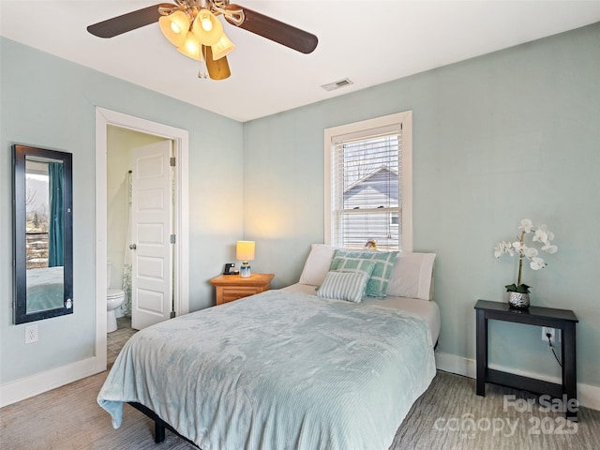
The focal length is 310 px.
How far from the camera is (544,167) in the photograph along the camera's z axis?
2.33m

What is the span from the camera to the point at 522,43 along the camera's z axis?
2387mm

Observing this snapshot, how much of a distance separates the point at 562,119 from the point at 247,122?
329cm

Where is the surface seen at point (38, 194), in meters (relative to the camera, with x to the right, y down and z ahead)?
(-2.03, -0.24, 2.43)

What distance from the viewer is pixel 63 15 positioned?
205 cm

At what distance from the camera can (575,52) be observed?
2227 mm

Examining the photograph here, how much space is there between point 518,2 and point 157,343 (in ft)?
9.64

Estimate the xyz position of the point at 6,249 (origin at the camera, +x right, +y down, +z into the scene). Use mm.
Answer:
(-2139, 181, 2279)

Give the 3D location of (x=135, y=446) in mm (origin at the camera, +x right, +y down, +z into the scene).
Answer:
(-943, 1271, 1795)

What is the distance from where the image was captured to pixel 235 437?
128 centimetres

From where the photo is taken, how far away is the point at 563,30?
223cm

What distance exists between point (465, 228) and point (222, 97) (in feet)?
9.04

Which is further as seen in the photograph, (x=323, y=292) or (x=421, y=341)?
(x=323, y=292)

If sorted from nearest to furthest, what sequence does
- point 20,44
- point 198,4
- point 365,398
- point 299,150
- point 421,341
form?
point 365,398, point 198,4, point 421,341, point 20,44, point 299,150

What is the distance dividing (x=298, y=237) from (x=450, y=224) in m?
1.65

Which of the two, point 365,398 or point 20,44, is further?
point 20,44

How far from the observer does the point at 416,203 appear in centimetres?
288

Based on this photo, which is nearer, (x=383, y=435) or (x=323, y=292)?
(x=383, y=435)

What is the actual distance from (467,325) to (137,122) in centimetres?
354

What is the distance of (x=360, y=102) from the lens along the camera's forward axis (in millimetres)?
3227

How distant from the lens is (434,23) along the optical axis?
7.02 ft

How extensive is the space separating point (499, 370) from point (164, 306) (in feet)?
10.7

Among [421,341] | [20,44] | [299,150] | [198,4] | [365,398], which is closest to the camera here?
[365,398]
